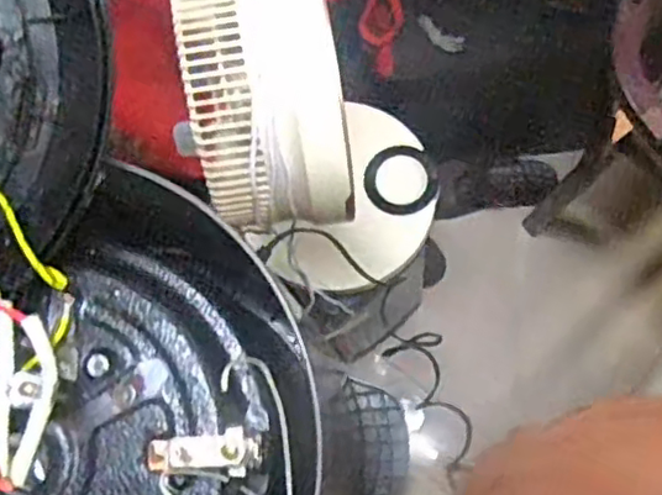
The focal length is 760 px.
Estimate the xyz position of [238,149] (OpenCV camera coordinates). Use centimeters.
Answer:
(-7.3, -7.9, 63.3)

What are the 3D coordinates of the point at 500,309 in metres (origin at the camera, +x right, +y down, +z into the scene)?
(0.348, 0.126, 1.531)

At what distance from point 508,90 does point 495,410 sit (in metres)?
0.647

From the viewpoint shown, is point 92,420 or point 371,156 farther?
point 371,156

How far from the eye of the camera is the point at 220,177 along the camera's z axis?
25.61 inches

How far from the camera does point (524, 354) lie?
1.544 metres

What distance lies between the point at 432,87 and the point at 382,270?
1.478 ft

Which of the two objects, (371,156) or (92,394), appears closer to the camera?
(92,394)

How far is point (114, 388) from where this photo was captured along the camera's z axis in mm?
345

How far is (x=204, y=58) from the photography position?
0.618 metres

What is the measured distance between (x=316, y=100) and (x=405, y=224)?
0.410 metres

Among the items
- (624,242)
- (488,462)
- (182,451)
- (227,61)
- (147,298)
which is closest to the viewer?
(182,451)

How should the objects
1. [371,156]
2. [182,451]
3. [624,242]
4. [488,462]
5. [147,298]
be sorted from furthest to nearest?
[624,242] → [371,156] → [488,462] → [147,298] → [182,451]

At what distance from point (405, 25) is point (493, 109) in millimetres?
270

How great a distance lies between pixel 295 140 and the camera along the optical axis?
2.045 feet

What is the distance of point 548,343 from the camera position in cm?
154.2

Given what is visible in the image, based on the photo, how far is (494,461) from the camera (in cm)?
39.6

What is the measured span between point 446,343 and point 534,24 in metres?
0.652

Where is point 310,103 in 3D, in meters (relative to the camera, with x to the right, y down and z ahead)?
(-0.015, -0.113, 0.610)

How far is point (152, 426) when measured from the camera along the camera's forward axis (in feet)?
1.110

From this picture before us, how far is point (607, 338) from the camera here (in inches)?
60.76

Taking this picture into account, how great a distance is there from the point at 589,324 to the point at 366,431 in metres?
1.174

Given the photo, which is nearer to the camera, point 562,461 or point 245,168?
point 562,461
